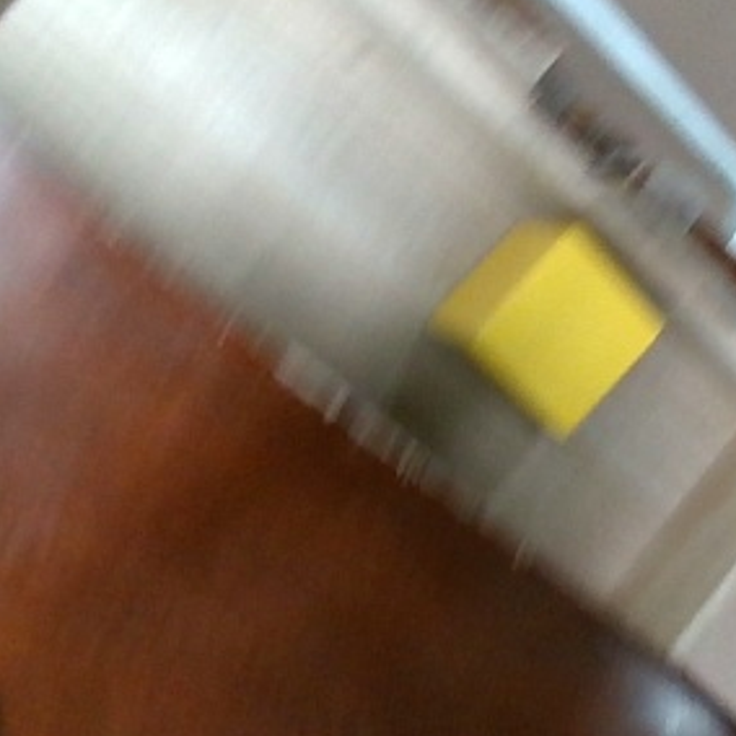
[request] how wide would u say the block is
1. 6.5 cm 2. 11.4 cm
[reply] 1. 6.5 cm
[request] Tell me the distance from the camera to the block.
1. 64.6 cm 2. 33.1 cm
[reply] 2. 33.1 cm
